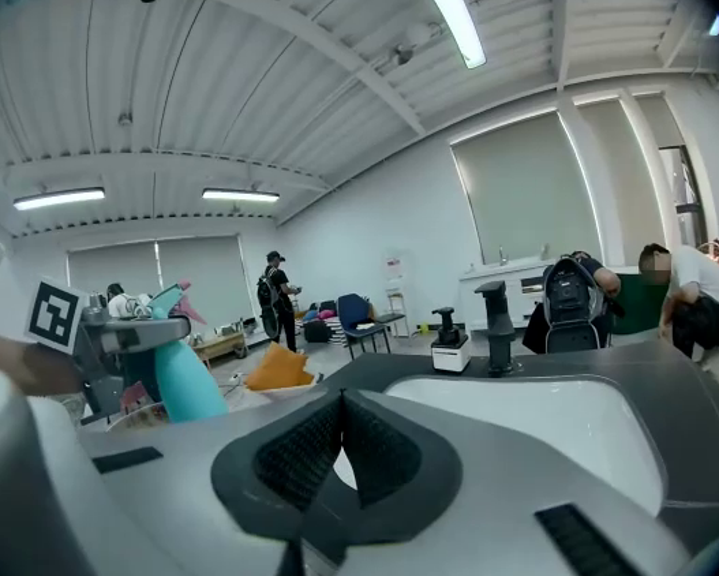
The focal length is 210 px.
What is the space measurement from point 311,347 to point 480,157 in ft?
12.811

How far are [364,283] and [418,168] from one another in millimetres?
2067

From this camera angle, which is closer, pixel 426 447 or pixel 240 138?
pixel 426 447

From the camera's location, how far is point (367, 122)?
2267 mm

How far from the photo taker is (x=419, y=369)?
0.508 metres

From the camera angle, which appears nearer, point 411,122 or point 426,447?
point 426,447

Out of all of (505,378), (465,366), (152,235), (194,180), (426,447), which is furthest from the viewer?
(152,235)

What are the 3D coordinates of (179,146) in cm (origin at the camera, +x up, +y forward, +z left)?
(163.9, 156.7, 202.5)

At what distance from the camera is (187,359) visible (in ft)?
0.676

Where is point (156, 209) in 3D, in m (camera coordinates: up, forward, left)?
(1.393, 2.497, 3.523)

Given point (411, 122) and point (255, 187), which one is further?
point (255, 187)

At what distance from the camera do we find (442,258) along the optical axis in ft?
9.315

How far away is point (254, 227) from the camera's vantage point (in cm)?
436.9

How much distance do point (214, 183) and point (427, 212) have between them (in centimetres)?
331.2

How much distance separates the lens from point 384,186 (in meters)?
3.161

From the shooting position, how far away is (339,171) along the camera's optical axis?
336.3cm

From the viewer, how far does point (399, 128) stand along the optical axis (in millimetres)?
2521

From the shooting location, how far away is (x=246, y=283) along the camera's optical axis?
4221 mm

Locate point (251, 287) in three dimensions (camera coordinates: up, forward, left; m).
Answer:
(0.014, 4.284, 2.432)

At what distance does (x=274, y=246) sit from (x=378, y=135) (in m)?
3.426

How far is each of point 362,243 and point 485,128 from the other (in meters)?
2.582

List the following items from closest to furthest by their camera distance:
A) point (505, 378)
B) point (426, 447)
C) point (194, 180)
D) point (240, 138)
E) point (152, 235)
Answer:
point (426, 447), point (505, 378), point (240, 138), point (194, 180), point (152, 235)

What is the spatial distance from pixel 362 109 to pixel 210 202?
3.041 m
